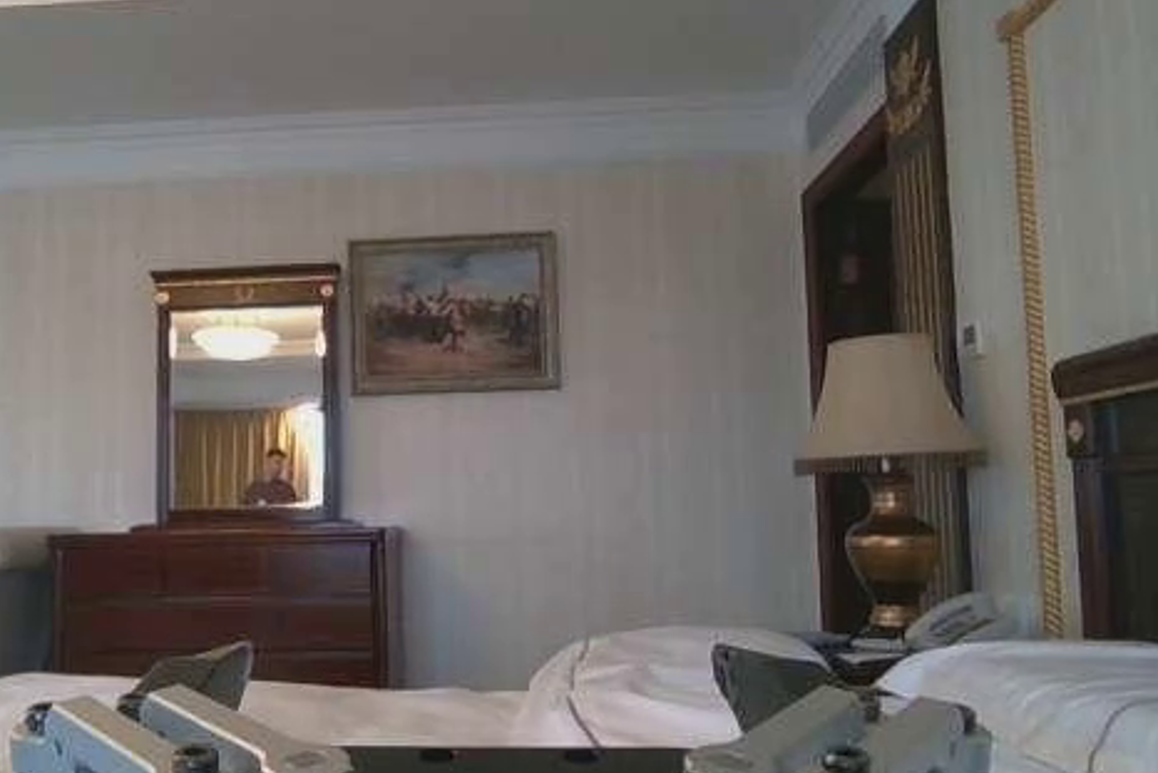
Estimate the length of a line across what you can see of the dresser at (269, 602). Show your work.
True size ~ 113.1 cm
Endpoints: (56, 596), (396, 607)
Size in pixels = sqrt((396 - 56)**2 + (607 - 596)**2) = 340 px
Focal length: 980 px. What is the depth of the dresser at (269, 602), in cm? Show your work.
Distance = focal length * true size / size in pixels = 980 * 113.1 / 340 = 326.0 cm
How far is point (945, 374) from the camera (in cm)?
240.9
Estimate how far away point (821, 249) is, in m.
3.375
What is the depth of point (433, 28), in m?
3.038
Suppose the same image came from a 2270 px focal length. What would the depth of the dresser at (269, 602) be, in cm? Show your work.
Distance = focal length * true size / size in pixels = 2270 * 113.1 / 340 = 755.1 cm
